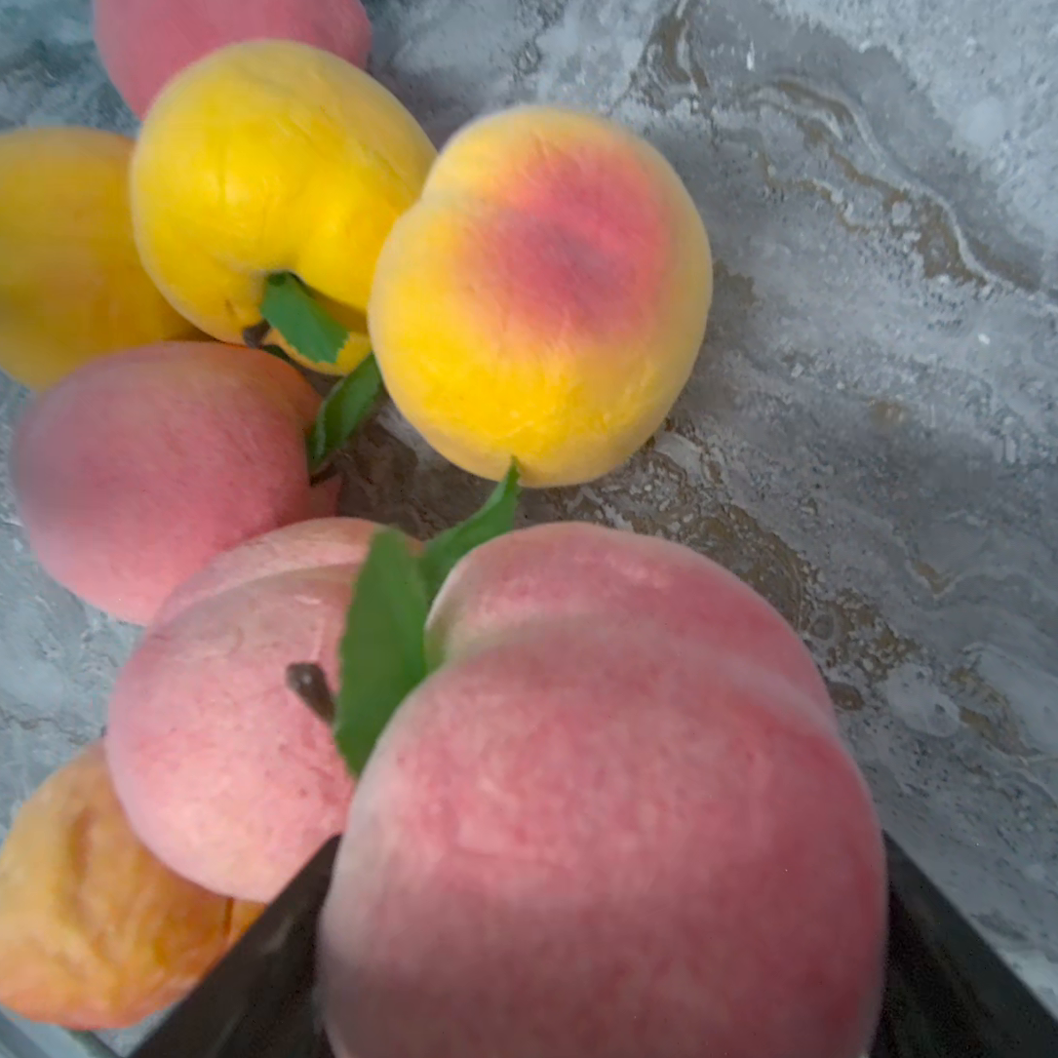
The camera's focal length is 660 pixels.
(1) Sweeping the yellow peach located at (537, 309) closer to the green leaf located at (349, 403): fingers go on which side of the yellow peach, left or right, in the camera view?
Solution: right
(2) Would the green leaf need a longer hook than the yellow peach to pull it in to the camera?
Solution: yes
(3) A shout from the camera bounces off each object. Which of the green leaf or the yellow peach sends its echo back quicker?
Solution: the yellow peach
(4) If you packed items into a bag while scanning the picture left to right, would the green leaf go in after the yellow peach?
Solution: no
